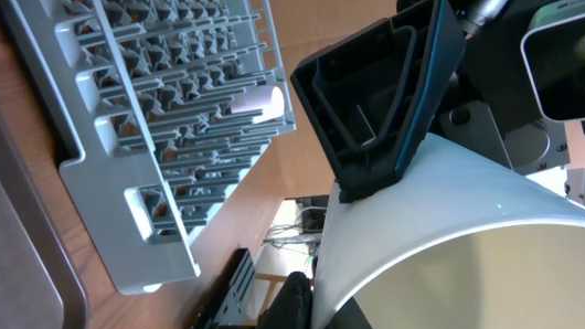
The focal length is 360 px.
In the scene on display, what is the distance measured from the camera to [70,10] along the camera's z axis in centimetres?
29.3

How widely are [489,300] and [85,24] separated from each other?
0.335 m

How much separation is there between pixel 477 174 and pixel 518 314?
0.180ft

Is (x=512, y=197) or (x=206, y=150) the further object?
(x=206, y=150)

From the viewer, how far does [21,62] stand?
0.323 m

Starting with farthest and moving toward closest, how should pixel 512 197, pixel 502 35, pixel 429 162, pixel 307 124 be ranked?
pixel 307 124, pixel 502 35, pixel 429 162, pixel 512 197

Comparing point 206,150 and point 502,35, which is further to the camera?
point 206,150

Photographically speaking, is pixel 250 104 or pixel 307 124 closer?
pixel 250 104

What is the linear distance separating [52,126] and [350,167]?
348 mm

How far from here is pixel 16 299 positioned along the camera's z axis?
29.7 cm

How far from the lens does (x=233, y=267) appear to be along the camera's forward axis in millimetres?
640

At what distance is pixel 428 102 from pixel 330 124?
0.032 metres

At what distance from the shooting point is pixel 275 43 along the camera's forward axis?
0.760 metres

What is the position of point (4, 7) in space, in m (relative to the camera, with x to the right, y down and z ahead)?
(-0.233, -0.128, 0.300)

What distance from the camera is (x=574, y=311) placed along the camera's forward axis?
0.276 feet

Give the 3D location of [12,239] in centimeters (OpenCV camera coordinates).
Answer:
(-22.6, 6.0, 29.9)

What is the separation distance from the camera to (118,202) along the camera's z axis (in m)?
0.350

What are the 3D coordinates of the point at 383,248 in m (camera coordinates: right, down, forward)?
(0.015, 0.014, 0.060)

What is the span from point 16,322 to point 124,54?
0.289m

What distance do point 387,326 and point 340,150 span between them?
60 mm

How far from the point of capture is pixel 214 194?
0.495 metres

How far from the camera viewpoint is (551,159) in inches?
8.46

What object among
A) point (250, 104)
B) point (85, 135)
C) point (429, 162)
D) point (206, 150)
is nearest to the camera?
point (429, 162)
